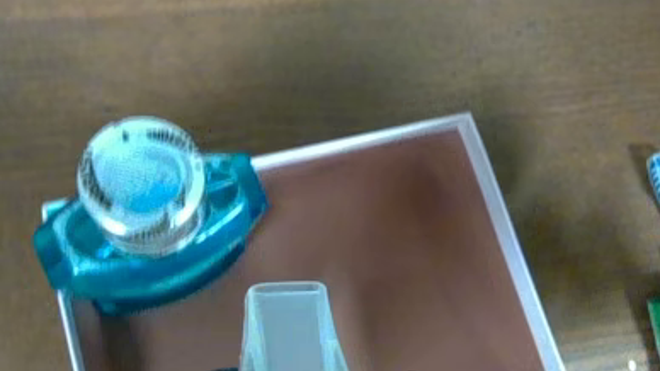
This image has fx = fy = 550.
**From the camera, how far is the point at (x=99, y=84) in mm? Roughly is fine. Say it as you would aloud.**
three hundred twenty-four millimetres

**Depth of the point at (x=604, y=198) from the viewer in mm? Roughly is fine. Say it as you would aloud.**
three hundred eighty millimetres

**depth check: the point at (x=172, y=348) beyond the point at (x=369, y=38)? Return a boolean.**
false

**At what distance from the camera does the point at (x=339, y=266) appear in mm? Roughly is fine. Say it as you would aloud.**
three hundred twenty-three millimetres

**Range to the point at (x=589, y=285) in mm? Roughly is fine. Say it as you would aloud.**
three hundred fifty-eight millimetres

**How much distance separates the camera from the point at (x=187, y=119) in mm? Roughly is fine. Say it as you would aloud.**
three hundred twenty-nine millimetres

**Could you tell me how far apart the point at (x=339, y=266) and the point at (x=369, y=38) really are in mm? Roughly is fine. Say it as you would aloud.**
one hundred fifty-six millimetres

